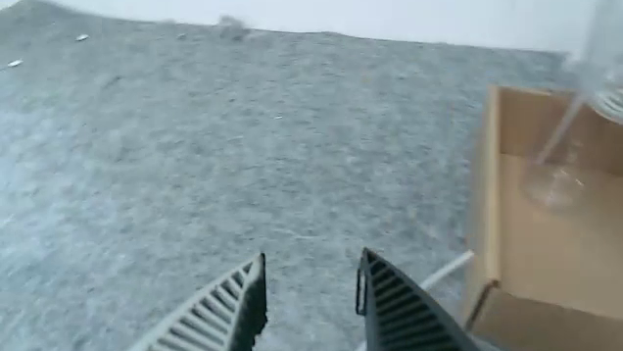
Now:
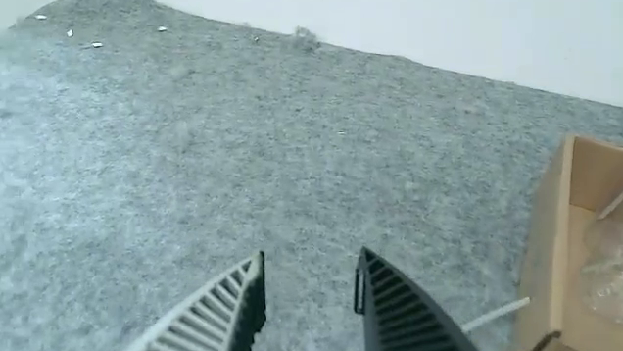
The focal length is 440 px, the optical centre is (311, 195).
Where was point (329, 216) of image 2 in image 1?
[274, 202]
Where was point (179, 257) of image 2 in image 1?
[124, 266]
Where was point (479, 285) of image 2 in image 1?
[426, 248]
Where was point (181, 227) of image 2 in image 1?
[124, 237]
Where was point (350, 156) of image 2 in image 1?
[289, 139]
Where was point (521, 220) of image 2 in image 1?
[462, 177]
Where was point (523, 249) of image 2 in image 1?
[466, 205]
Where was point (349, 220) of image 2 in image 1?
[294, 203]
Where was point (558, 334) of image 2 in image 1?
[497, 283]
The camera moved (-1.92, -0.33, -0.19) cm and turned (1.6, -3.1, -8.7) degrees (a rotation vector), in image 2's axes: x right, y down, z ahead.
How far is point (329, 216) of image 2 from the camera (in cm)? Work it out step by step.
In image 1: (274, 202)
Lens distortion: small
Without the rotation = (274, 202) rotated by (-1.6, 3.1, 8.7) degrees = (296, 210)
Parallax in x = 296 - 329 = -33 px
Pixels from centre = 296 - 311 = -15 px
Depth = (focal length × move right - pixels from centre × move ahead) / parallax = (440 × (-1.92) - (-15) × (-0.19)) / (-33) = (-844.8 - 2.85) / (-33) = -847.65 / (-33) = 25.7 cm
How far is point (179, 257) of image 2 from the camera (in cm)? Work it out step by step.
In image 1: (124, 266)
Lens distortion: small
Without the rotation = (124, 266) rotated by (-1.6, 3.1, 8.7) degrees = (141, 250)
Parallax in x = 141 - 179 = -38 px
Pixels from centre = 141 - 311 = -170 px
Depth = (focal length × move right - pixels from centre × move ahead) / parallax = (440 × (-1.92) - (-170) × (-0.19)) / (-38) = (-844.8 - 32.3) / (-38) = -877.1 / (-38) = 23.1 cm
